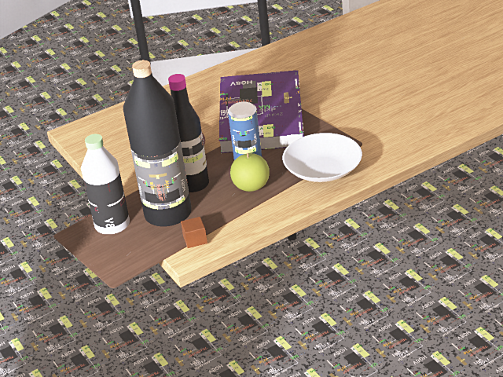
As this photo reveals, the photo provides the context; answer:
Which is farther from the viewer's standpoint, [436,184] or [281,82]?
[436,184]

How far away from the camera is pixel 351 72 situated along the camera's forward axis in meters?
2.34

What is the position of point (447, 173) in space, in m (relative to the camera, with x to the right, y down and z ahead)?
(0.643, -0.050, 3.589)

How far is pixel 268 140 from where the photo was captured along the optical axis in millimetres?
2124

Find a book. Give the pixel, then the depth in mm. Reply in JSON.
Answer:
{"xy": [270, 105], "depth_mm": 2204}

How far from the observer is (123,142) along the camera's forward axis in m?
2.21

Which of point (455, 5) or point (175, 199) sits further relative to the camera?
point (455, 5)

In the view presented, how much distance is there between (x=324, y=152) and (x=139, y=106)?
0.43 meters

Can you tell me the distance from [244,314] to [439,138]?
1194 millimetres

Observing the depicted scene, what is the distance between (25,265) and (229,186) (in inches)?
60.70

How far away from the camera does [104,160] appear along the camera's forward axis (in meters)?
1.89

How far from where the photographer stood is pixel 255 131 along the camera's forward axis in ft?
6.63

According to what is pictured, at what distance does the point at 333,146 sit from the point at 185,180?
31.9cm

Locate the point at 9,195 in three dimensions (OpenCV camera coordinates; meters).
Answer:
(-0.826, 0.023, 3.729)

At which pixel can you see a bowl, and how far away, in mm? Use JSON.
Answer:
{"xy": [322, 157], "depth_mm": 2087}

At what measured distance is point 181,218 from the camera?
1.97m

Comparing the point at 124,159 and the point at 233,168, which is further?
the point at 124,159

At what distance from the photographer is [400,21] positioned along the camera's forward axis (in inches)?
98.21

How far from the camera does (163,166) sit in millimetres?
1893
